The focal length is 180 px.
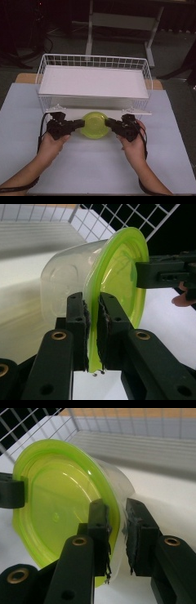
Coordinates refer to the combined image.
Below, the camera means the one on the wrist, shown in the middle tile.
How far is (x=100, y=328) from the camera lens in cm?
9.3

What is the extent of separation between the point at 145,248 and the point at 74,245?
183 mm

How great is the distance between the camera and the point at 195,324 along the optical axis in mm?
443

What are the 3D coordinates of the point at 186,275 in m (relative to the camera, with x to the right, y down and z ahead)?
(0.078, -0.024, 0.169)

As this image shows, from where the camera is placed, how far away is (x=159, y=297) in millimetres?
424

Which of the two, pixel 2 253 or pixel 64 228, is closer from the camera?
pixel 2 253

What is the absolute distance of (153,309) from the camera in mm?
376

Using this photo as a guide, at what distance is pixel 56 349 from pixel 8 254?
8.06 inches

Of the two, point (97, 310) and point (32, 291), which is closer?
point (97, 310)

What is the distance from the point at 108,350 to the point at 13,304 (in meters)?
0.14

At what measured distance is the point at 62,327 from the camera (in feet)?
0.27

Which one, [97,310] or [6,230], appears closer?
[97,310]

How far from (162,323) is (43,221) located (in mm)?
298

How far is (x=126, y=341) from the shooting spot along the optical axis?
2.91 inches

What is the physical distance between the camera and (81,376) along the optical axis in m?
0.20

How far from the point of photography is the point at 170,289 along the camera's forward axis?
0.49 metres

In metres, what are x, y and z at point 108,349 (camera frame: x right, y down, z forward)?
(0.005, 0.021, 0.080)

